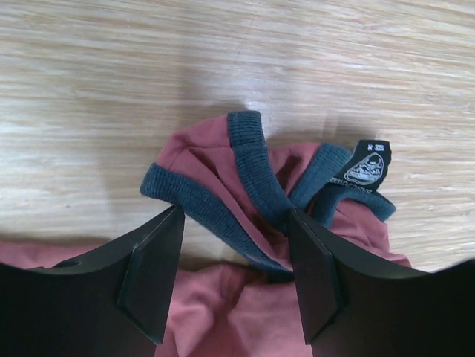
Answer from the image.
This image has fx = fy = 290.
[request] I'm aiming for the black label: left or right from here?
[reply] Should be right.
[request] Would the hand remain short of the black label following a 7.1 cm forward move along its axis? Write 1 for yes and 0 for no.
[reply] 0
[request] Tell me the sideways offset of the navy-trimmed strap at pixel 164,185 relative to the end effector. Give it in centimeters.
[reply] My estimate is 3.2 cm left.
